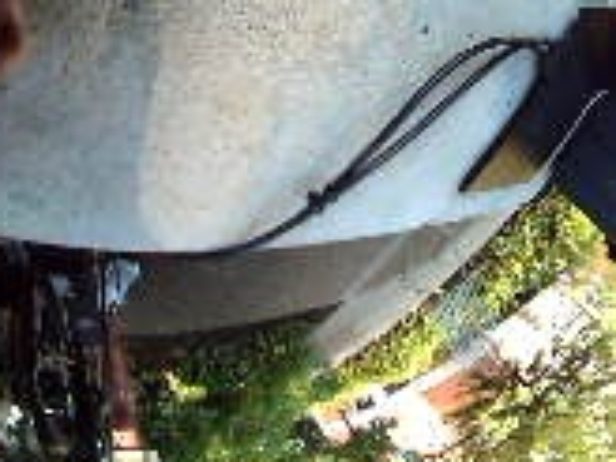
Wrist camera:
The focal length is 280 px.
farther of pixel [339, 88] and pixel [531, 291]: Pixel [531, 291].
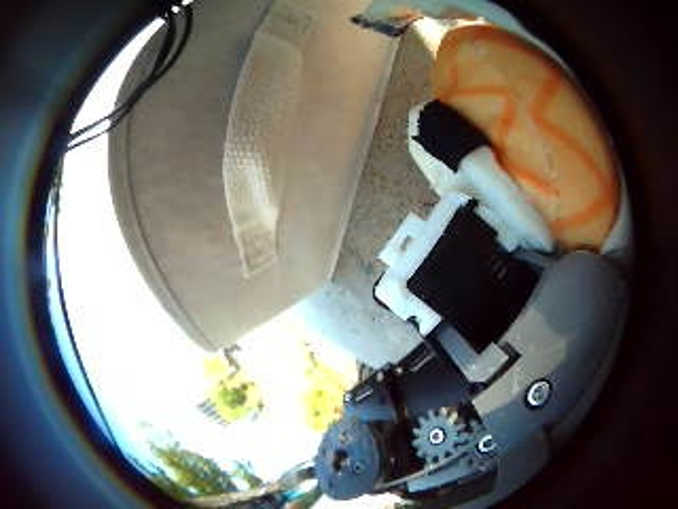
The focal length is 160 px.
farther of pixel [282, 261] and pixel [348, 261]: Pixel [348, 261].
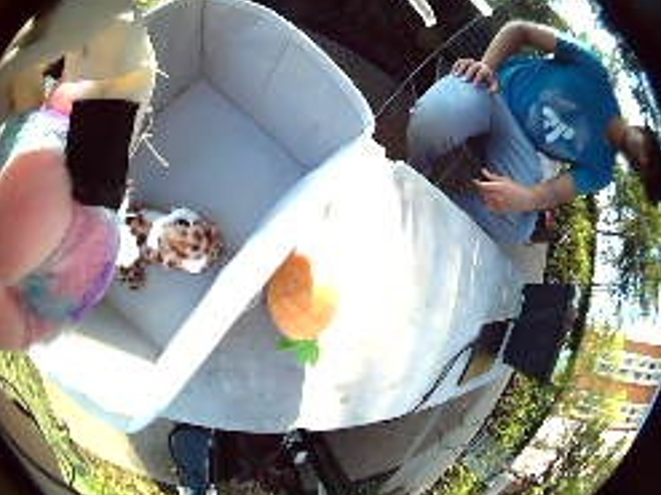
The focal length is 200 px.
farther of pixel [351, 373] and pixel [303, 73]: Pixel [351, 373].
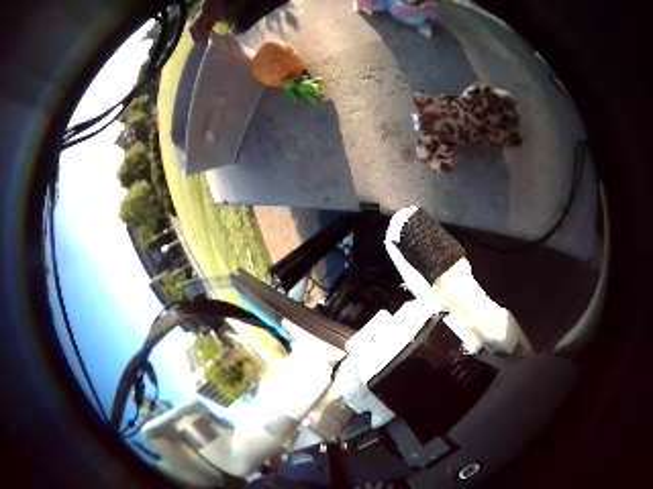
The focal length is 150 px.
farther of pixel [396, 139] and pixel [347, 155]: Pixel [347, 155].
